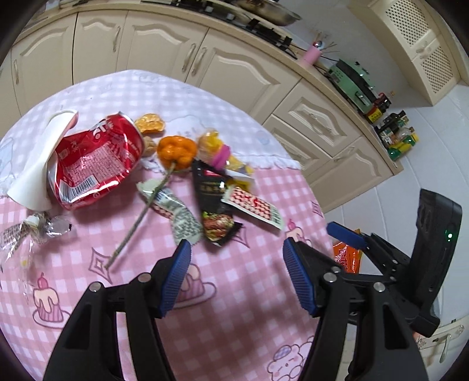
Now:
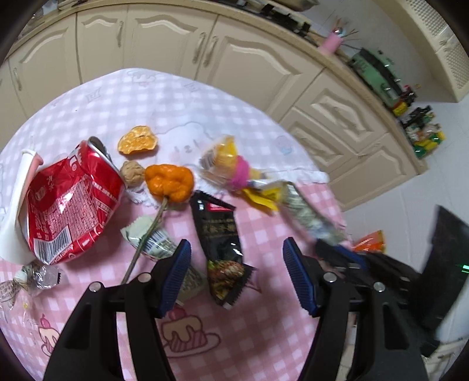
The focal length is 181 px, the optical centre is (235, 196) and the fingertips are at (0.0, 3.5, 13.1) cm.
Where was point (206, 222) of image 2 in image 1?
[203, 183]
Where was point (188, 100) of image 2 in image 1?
[186, 99]
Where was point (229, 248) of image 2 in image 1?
[221, 205]
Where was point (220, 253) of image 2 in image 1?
[214, 208]
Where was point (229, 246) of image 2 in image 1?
[221, 203]
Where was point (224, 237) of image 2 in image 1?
[217, 196]
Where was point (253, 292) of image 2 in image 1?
[242, 246]
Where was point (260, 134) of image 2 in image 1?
[243, 129]
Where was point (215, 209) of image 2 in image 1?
[211, 175]
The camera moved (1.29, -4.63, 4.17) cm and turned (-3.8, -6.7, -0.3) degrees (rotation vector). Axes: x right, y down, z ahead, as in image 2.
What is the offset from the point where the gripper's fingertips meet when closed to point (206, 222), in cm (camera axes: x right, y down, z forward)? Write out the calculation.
Same point in image 1: (203, 183)
Lens distortion: small
With the camera's turn undone = (203, 183) rotated by (3.8, 6.7, 0.3) degrees = (224, 171)
Shift in y = 171 - 222 = -51 px
Pixels from centre = 171 - 196 = -25 px
Depth = (focal length × move down - pixels from centre × move ahead) / shift = (181 × (-4.63) - (-25) × 4.17) / (-51) = (-838.03 - (-104.25)) / (-51) = -733.78 / (-51) = 14.4 cm
Right of the camera = (x - centre x) × depth / focal length = (206 - 235) × 14.4 / 181 = -2.3 cm
Down from the camera = (y - centre y) × depth / focal length = (222 - 196) × 14.4 / 181 = 2.1 cm
From the fingertips = (right, down, depth) - fingertips = (-2.3, 2.1, 14.4) - (0.0, 3.5, 13.1) = (-2.3, -1.4, 1.3) cm
Between the fingers? no
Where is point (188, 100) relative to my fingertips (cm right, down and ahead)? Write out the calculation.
Same point in image 1: (186, 99)
Lens distortion: too large to triangulate
Estimated depth ≈ 20.5 cm
Right of the camera ≈ -6.1 cm
Down from the camera ≈ -12.5 cm
From the fingertips = (right, down, depth) - fingertips = (-6.1, -12.5, 20.5) - (0.0, 3.5, 13.1) = (-6.1, -16.0, 7.4) cm
Between the fingers? no
